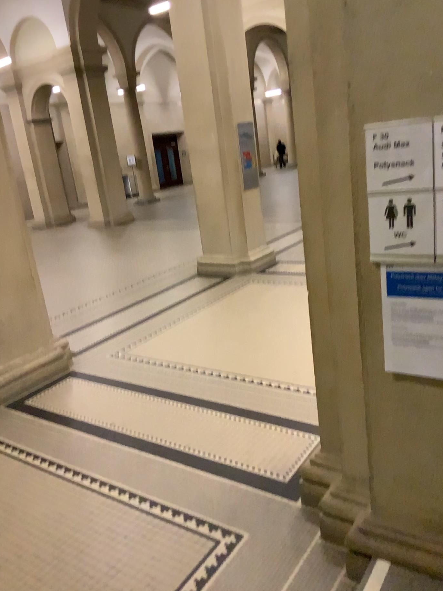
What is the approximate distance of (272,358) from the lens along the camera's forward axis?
420 cm

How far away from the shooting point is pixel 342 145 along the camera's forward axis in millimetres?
1882

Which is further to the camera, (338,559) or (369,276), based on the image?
(338,559)

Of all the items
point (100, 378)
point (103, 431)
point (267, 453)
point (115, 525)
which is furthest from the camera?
point (100, 378)

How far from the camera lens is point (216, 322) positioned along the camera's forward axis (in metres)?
4.91

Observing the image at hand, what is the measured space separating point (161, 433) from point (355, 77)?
8.10 ft

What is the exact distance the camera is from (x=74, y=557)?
2.43 metres

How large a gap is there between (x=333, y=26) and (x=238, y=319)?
341 centimetres

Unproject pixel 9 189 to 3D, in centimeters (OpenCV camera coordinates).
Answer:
(-179, -89, 429)

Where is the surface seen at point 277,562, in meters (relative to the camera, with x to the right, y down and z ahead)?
(0.25, 1.18, 2.29)

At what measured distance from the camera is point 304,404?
360cm

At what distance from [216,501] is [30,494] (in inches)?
42.2

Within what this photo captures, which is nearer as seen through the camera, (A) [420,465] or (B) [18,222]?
(A) [420,465]

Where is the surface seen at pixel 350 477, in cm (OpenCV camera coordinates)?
(58, 82, 233)

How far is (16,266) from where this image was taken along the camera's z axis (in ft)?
14.3

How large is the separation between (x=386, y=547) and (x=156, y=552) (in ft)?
3.45

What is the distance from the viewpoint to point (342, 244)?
2029 millimetres

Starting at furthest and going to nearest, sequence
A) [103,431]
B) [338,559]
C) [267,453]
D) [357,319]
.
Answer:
[103,431], [267,453], [338,559], [357,319]

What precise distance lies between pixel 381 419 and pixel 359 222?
0.77 metres

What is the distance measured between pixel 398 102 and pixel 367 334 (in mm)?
828

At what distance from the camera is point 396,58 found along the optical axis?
1.58m

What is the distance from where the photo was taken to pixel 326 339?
7.24 feet
